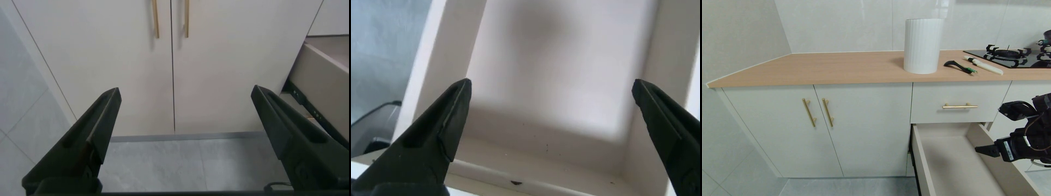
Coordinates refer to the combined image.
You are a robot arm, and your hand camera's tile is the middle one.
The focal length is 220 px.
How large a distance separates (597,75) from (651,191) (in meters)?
0.211

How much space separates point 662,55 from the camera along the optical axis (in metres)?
0.336

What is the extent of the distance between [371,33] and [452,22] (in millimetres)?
730

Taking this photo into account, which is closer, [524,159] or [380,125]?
[524,159]

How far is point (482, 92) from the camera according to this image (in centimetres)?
41.3

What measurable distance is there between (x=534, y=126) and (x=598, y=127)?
0.394 ft

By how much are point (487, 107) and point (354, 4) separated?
0.827 m

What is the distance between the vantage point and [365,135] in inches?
22.30

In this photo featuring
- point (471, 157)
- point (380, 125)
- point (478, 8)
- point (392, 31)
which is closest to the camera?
point (471, 157)

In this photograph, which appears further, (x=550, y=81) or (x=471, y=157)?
(x=550, y=81)

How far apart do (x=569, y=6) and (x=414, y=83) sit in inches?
11.57

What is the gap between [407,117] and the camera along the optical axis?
0.923 feet

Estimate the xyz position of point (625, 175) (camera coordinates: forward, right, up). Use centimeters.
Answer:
(37.0, 17.3, -13.5)

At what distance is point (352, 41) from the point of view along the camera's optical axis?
0.852 meters

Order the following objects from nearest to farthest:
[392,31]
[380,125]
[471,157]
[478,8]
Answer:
[471,157]
[478,8]
[380,125]
[392,31]

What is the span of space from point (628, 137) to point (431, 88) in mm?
339

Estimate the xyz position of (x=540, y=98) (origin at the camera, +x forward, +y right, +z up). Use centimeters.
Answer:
(41.5, 2.9, -0.1)

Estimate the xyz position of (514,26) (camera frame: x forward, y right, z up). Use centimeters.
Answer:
(41.6, -2.2, 13.8)

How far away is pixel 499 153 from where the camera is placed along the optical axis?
33.9 cm

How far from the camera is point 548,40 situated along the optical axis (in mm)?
415

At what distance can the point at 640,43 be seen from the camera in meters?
0.396

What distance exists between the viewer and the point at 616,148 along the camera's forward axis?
1.296 feet
